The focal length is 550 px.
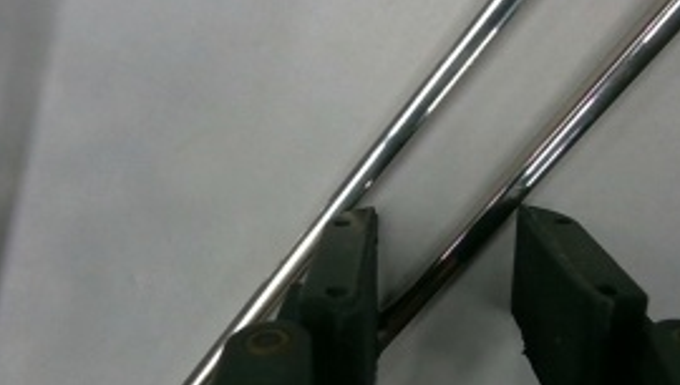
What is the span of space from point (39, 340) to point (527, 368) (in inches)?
4.14

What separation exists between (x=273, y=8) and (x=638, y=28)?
2.76 inches

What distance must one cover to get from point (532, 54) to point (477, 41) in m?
0.011

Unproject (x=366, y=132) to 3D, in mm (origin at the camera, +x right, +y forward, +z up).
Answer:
(6, 109, 12)

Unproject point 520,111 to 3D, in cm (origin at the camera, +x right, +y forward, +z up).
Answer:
(3.5, 10.4, 1.6)

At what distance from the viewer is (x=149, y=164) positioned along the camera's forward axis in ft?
0.386

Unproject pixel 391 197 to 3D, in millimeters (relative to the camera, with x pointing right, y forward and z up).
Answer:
(11, 110, -1)

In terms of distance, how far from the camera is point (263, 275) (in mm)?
116

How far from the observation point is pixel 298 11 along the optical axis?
110 millimetres

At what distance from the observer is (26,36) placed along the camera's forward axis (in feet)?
0.392

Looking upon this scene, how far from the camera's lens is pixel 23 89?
121 millimetres

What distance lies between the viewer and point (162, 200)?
0.386 feet

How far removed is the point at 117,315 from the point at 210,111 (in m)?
0.048

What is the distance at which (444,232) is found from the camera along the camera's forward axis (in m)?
0.108

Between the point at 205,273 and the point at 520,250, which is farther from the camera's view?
the point at 205,273

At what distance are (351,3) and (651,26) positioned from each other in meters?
0.057

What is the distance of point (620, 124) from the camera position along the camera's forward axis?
100 mm

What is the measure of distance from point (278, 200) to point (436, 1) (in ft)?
0.164

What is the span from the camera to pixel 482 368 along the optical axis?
0.109m

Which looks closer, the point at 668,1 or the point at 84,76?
the point at 668,1
